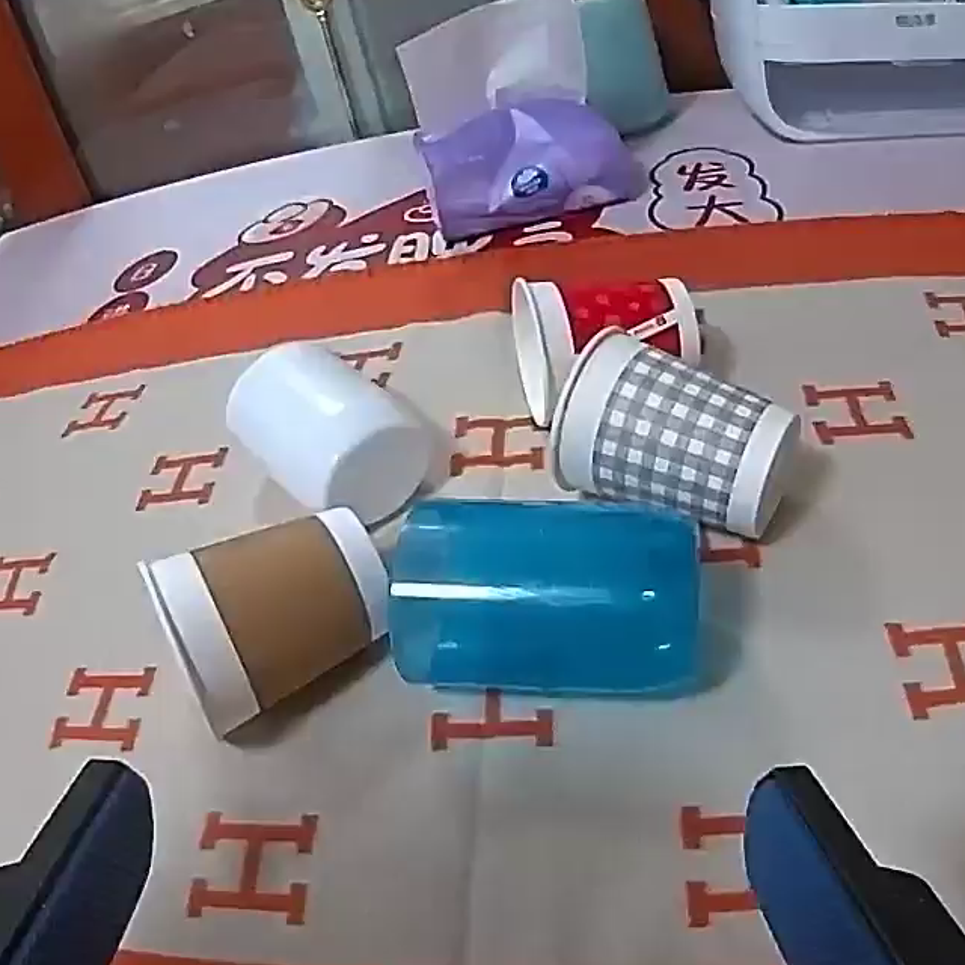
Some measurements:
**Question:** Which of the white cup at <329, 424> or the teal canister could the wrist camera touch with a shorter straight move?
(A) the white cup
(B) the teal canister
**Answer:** A

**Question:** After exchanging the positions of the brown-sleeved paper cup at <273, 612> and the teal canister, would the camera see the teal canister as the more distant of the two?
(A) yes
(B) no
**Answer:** B

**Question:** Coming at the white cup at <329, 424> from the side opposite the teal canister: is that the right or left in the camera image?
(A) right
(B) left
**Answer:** B

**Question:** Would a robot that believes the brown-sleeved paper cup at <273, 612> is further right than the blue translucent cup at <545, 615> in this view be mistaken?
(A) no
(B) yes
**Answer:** B

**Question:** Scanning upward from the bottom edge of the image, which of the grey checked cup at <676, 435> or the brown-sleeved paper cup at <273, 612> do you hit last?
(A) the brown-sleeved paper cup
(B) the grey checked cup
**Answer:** B

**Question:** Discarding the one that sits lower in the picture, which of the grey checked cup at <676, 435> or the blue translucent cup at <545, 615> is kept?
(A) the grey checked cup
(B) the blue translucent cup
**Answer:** A

